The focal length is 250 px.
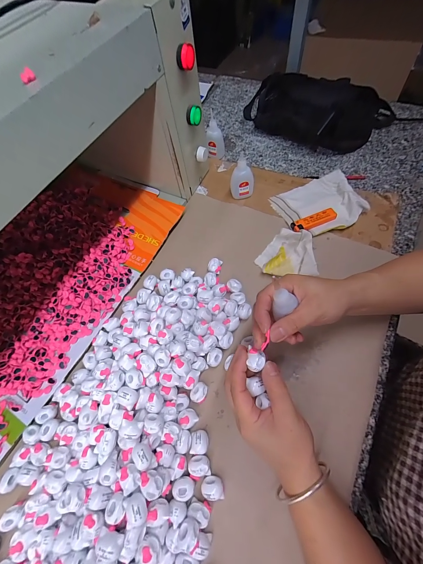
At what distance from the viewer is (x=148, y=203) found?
505 millimetres

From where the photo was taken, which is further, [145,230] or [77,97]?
[145,230]

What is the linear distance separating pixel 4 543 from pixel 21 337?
0.248 m

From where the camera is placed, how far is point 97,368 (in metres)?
0.335

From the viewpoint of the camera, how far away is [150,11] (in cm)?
27.1

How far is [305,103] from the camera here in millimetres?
556

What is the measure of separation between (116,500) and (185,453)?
85 mm

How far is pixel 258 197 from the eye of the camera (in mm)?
505

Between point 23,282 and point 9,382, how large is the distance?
0.515 ft

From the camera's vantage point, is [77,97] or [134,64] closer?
[77,97]

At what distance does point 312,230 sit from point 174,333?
30.3cm

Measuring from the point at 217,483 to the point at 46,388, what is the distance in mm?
265

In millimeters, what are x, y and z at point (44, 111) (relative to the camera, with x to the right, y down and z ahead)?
(-147, -151, 220)

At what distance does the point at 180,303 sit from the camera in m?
0.377

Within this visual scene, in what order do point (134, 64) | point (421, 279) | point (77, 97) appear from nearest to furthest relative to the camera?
point (77, 97) → point (134, 64) → point (421, 279)

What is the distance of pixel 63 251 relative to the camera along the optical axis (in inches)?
17.30

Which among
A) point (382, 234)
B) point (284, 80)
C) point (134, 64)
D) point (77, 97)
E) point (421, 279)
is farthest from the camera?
point (284, 80)

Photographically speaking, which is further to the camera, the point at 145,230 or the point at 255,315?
the point at 145,230

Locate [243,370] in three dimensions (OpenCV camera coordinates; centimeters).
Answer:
(3.5, 9.5, 26.8)

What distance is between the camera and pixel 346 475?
0.297 meters

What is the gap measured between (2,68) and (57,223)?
0.274 meters

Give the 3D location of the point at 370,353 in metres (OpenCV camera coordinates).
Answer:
(0.230, 0.104, 0.360)

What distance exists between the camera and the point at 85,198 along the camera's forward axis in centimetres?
51.4
